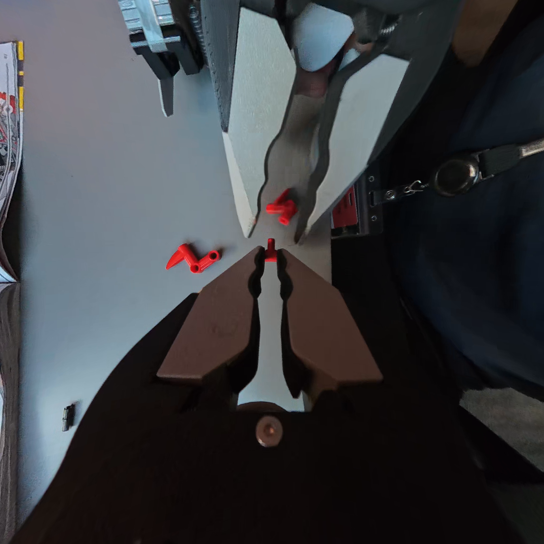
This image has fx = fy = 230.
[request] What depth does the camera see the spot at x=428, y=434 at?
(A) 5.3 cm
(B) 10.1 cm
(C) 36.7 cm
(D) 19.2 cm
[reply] (A)
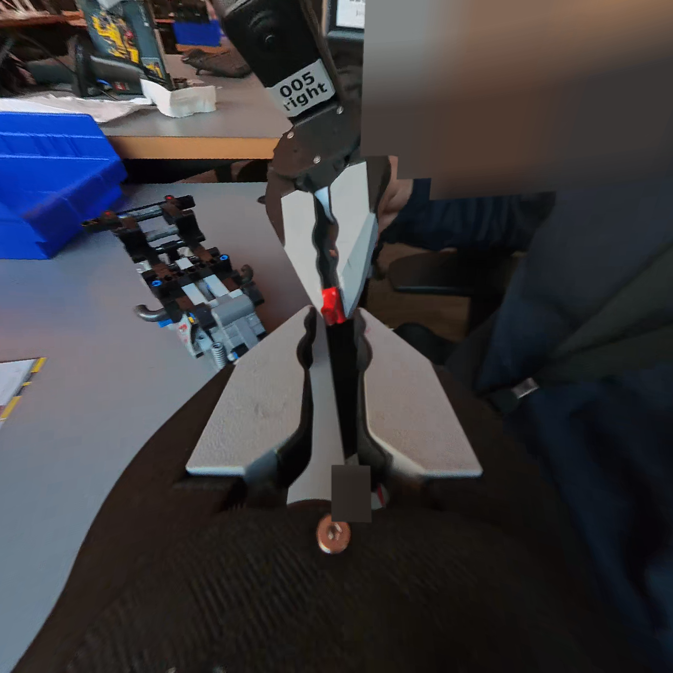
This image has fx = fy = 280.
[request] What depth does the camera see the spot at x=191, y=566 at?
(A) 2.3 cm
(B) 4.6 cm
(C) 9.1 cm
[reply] (B)
